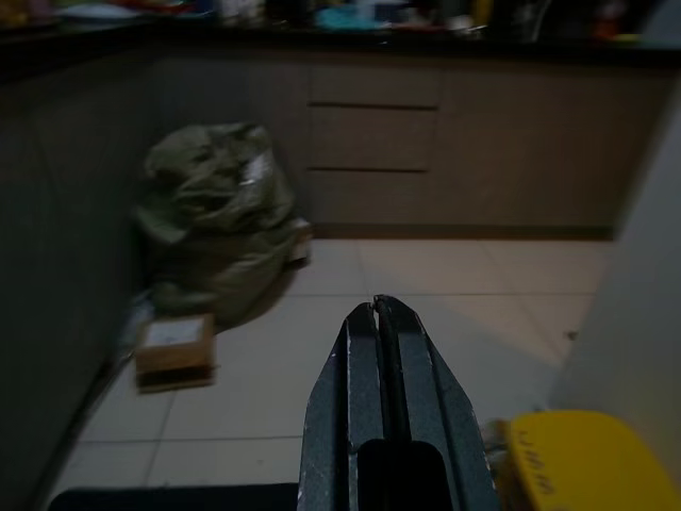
Distance from camera: which is greater, the surface at [470, 433] or the surface at [273, 176]?
surface at [273, 176]
What's the camera's distance to the surface at [161, 166] in cm? No need to be exact.
120
Camera-to-surface at [83, 451] range in cm? No need to be exact.
97
The surface at [309, 448] closer than 3 cm to the lens?
No.
